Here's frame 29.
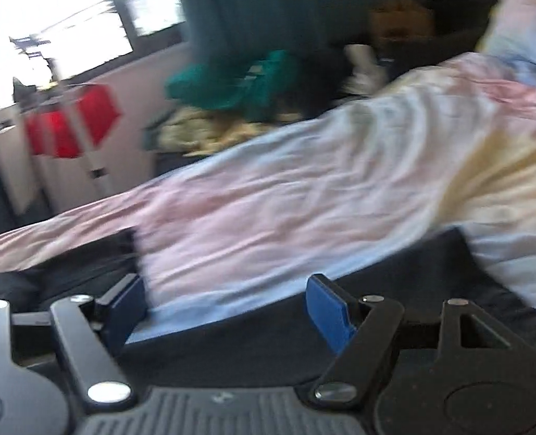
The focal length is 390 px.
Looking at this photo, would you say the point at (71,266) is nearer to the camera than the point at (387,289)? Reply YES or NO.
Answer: NO
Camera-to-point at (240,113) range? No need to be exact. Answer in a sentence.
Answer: The point at (240,113) has a depth from the camera of 1523 mm.
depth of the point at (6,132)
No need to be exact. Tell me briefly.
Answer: The depth at the point at (6,132) is 1072 mm.
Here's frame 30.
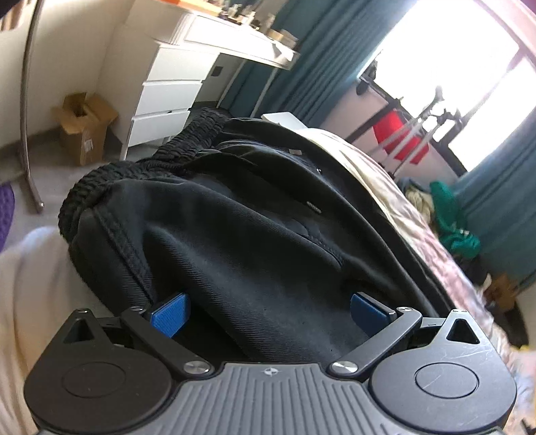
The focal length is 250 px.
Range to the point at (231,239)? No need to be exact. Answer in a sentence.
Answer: Looking through the camera, the point at (231,239) is about 201 mm away.
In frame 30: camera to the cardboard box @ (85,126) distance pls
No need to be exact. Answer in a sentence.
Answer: From where the picture was taken, the cardboard box @ (85,126) is about 825 mm away.
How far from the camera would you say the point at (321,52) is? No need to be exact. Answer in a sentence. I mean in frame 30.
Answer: From where the picture was taken, the point at (321,52) is about 1573 mm away.
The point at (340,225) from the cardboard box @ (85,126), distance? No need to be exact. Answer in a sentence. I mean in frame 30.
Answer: From the point at (340,225) to the cardboard box @ (85,126) it is 1096 mm.
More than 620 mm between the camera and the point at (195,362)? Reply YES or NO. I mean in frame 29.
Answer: NO
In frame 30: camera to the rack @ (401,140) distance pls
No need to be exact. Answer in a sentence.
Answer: The z-distance from the camera to the rack @ (401,140) is 1271 mm.
